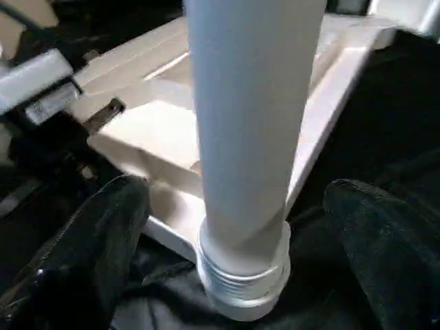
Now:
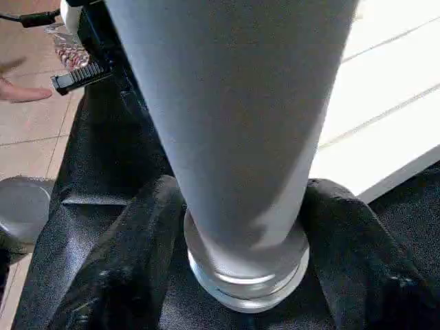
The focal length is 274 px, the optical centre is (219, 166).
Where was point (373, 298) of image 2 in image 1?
on the gripper
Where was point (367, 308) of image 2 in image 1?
on the gripper
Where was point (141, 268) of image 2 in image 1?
on the gripper
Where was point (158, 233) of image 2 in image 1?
on the gripper
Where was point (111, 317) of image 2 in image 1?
on the gripper
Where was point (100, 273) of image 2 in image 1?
on the gripper
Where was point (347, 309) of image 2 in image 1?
on the gripper
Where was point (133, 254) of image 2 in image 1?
on the gripper
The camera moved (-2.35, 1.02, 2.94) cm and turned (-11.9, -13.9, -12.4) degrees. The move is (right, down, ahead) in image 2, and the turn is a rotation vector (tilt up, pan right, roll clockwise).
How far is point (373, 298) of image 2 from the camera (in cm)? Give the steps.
In image 1: it moves with the camera, so can't triangulate
Depth: about 6.1 cm
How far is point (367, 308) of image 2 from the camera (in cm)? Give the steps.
In image 1: it moves with the camera, so can't triangulate
Depth: about 6.3 cm
